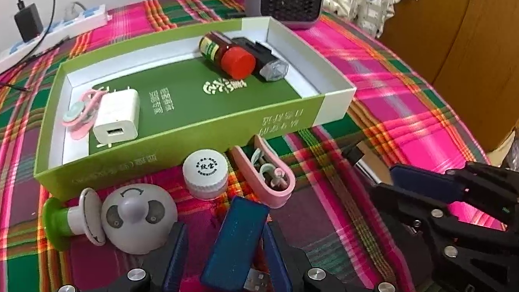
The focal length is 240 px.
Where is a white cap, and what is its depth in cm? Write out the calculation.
Position in the image: (206, 170)
Opposite edges: (203, 149), (208, 199)
Apparent size = √((208 - 203)² + (199 - 149)²) = 50 px
Real size ≈ 3.0 cm
Depth = focal length × real size / apparent size = 240 × 3.0 / 50 = 14.4 cm
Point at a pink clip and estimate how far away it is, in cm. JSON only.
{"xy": [79, 108], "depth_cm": 16.3}
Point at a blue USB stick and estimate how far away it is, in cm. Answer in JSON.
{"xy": [235, 248], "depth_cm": 11.7}
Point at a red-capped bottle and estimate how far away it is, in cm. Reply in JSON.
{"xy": [228, 55], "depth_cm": 19.5}
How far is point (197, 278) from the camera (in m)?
0.119
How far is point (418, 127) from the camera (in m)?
0.191
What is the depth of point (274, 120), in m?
0.157
